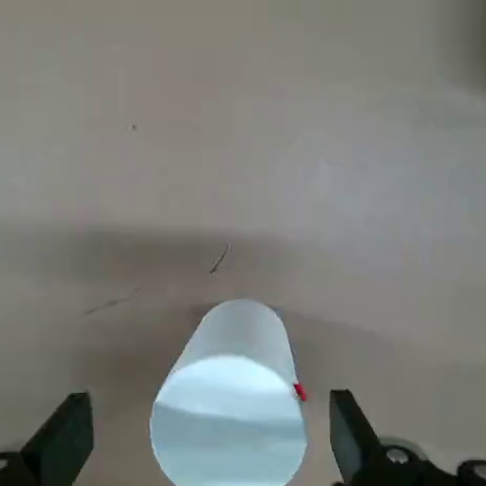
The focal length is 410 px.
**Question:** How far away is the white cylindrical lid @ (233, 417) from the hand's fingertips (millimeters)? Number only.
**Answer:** 15

